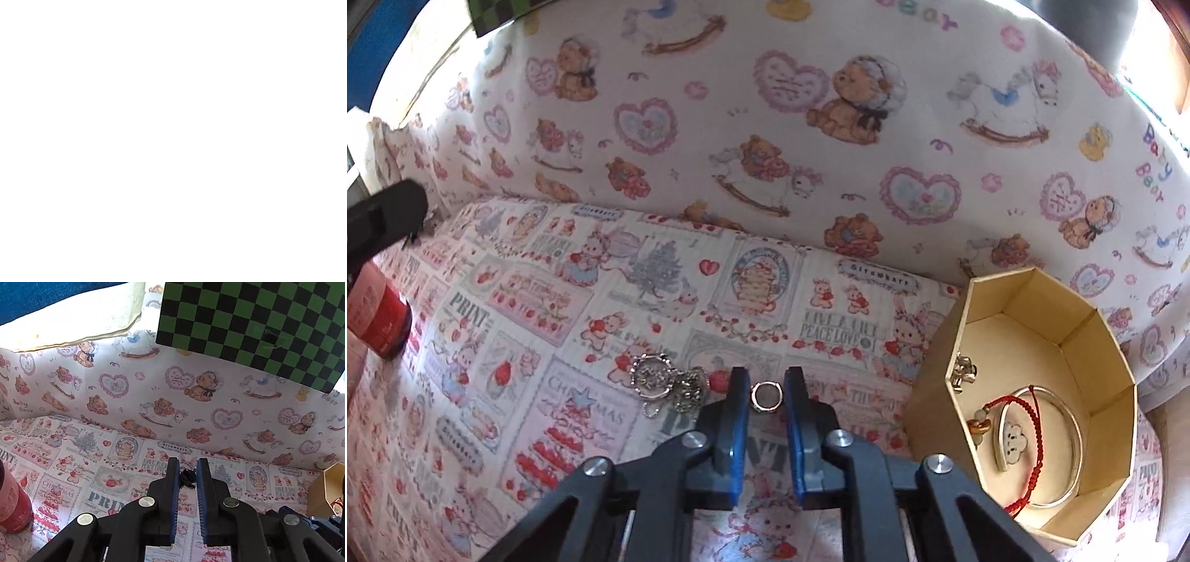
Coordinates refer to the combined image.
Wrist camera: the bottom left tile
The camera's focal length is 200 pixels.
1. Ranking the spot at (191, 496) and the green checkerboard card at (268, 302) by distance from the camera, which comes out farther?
the spot at (191, 496)
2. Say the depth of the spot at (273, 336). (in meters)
0.13 meters
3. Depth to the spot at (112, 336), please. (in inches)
6 inches
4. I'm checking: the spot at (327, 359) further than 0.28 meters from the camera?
no
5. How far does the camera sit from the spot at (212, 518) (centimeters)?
7 centimeters
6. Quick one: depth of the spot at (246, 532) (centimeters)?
6 centimeters
